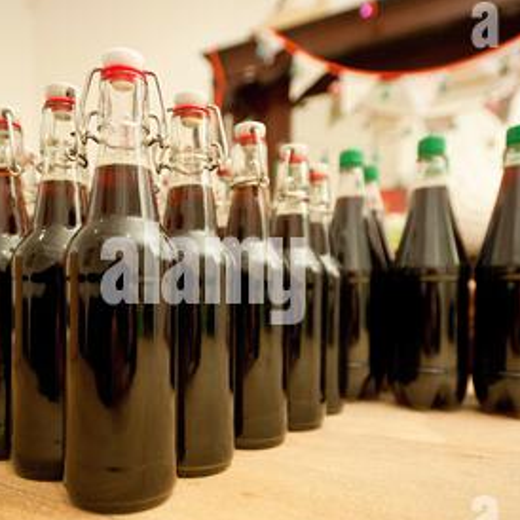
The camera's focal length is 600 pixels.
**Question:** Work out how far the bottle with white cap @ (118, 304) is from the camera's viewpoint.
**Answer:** Maybe 33.5 cm.

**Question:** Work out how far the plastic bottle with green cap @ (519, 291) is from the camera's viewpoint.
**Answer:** Maybe 56.3 cm.

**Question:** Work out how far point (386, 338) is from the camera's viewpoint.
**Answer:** Maybe 66.1 cm.

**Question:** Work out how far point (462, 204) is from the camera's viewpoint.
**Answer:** Maybe 70.7 cm.

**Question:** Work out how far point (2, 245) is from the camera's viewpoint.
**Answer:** Maybe 43.8 cm.

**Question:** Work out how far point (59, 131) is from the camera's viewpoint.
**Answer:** Maybe 40.3 cm.

